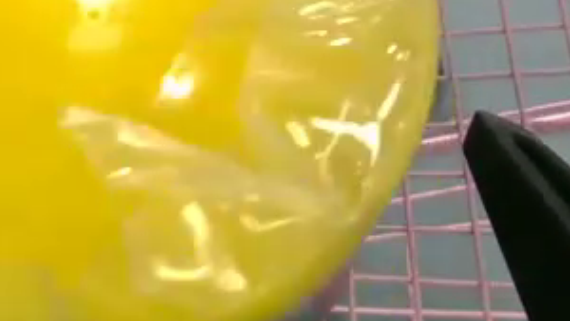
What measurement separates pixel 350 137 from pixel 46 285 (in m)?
0.031

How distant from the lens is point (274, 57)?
6.1 cm

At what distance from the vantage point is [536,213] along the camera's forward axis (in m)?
0.105

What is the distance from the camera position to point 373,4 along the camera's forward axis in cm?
6.4

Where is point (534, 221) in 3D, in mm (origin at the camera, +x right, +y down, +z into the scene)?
(38, 10, 106)

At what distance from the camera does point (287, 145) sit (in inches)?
2.33

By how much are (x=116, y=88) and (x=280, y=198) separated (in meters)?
0.018

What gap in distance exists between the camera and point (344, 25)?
6.3 cm

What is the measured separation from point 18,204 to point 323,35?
0.109ft

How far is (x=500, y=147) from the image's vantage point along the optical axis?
0.116 m

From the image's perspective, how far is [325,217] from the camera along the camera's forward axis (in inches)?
2.29

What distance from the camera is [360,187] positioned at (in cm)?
6.0

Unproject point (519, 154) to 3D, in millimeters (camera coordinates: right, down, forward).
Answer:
(38, -1, 114)
